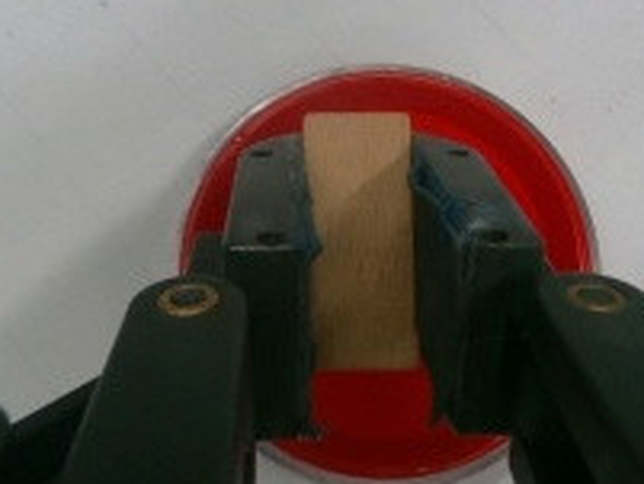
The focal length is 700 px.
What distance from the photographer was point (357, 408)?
12.5 cm

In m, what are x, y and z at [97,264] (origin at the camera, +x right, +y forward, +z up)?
(-0.046, 0.143, -0.005)

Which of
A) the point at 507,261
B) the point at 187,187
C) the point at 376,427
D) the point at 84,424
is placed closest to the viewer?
the point at 84,424

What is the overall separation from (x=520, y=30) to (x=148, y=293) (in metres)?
0.11

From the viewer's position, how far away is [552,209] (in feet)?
0.43

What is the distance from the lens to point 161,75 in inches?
5.90

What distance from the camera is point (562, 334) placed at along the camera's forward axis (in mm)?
72

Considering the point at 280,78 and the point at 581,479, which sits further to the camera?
the point at 280,78

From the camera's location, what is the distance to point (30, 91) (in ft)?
0.49

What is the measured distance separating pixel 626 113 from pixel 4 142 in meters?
0.13

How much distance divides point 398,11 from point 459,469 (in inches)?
3.80

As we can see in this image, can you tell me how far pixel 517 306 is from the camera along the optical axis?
8.3 centimetres

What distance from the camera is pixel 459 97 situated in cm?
13.3

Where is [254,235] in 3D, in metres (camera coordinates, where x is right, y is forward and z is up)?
(-0.008, 0.083, 0.001)

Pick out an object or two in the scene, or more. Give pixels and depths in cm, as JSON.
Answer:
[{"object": "small upright wooden block", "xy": [363, 242], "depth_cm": 10.0}]

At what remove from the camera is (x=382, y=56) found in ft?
0.49

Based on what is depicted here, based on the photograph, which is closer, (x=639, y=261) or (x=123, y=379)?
(x=123, y=379)

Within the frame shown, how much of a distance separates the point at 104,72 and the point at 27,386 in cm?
6.8
